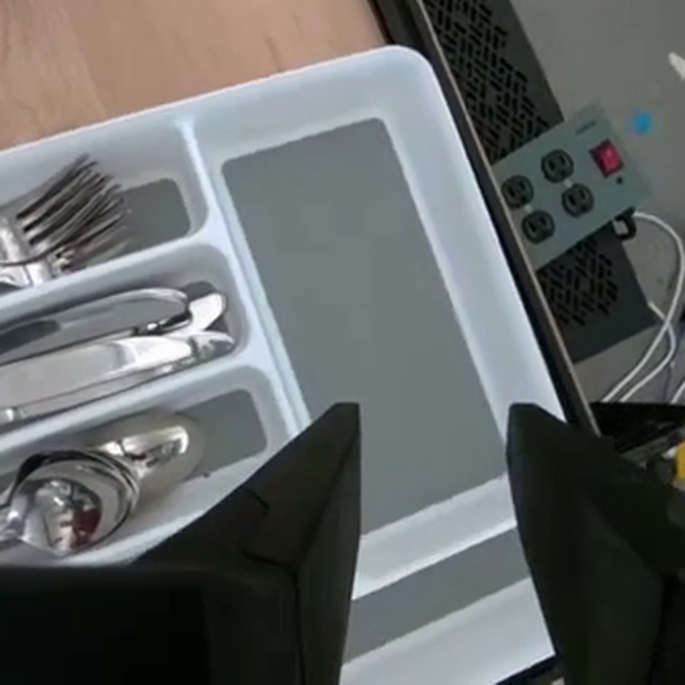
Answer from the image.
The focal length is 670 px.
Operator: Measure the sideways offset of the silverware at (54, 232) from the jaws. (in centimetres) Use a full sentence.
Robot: To line the gripper up with the silverware at (54, 232), it needs to move 16.0cm to the left.
